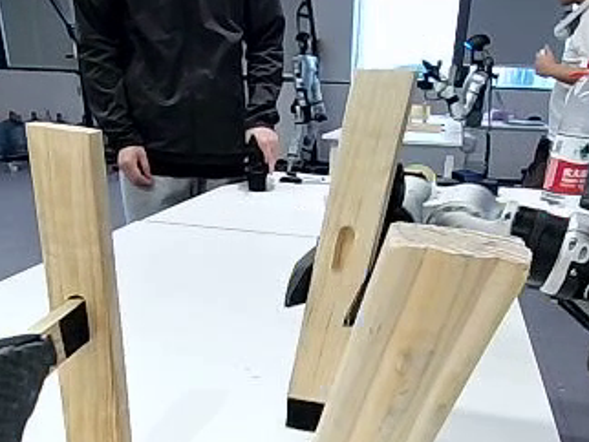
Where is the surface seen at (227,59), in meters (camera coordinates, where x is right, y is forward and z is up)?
(-0.139, 1.291, 0.337)

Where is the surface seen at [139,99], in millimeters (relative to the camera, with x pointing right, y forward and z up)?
(-329, 1294, 252)

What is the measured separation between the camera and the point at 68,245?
11.12 inches

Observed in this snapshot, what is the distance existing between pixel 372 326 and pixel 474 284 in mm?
33

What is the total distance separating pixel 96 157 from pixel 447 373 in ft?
0.633

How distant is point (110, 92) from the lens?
1.289 metres

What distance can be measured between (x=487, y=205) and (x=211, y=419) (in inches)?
11.36

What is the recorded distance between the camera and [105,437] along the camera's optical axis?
0.306 metres

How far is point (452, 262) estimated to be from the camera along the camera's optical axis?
155 millimetres

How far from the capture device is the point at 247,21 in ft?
4.382

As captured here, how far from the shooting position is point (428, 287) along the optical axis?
6.22 inches

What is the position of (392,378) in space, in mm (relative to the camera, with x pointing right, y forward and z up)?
(31, 168, -50)

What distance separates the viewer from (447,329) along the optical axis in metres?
0.160

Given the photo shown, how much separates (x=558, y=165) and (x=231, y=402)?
34.85 inches

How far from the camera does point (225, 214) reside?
1078 mm

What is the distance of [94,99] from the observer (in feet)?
4.249
